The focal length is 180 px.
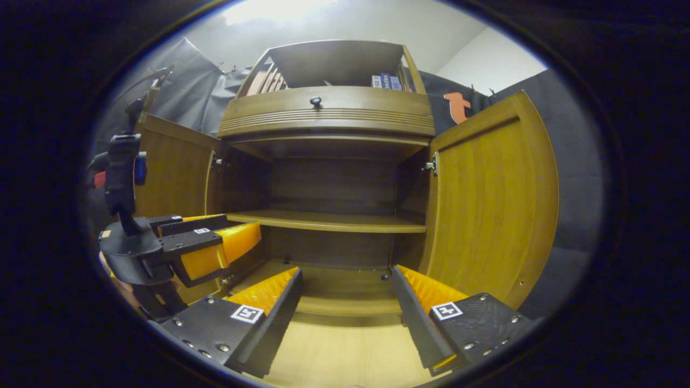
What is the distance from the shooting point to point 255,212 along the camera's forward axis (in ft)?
1.650

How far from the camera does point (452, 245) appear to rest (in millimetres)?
248

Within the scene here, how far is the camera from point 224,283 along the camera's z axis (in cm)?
35.1

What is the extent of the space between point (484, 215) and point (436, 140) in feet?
0.701

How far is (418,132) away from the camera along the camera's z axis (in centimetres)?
32.9

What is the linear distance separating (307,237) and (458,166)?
25.42 inches

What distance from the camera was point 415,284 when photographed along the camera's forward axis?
0.109 meters

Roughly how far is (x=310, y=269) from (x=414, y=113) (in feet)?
2.440

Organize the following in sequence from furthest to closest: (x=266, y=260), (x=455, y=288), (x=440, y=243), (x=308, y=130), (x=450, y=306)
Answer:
1. (x=266, y=260)
2. (x=308, y=130)
3. (x=440, y=243)
4. (x=455, y=288)
5. (x=450, y=306)

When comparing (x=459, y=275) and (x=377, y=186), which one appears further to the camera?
(x=377, y=186)

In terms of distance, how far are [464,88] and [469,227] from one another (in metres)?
1.153

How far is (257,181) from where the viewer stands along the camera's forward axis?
0.582 meters

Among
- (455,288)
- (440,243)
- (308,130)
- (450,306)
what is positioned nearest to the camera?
(450,306)

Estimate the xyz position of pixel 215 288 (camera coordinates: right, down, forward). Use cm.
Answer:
(-36.3, 28.2, 30.8)

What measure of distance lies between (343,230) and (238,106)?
461 mm

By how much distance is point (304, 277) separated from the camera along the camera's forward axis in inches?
23.23

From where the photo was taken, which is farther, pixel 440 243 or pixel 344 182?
pixel 344 182

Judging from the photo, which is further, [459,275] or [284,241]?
[284,241]

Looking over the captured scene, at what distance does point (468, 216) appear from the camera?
0.708 feet

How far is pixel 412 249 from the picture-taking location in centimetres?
43.0

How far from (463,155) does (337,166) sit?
519 mm

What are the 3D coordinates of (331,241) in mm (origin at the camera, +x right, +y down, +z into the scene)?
(-61, 210, 713)

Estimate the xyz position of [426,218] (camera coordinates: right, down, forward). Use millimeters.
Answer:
(182, 52, 359)
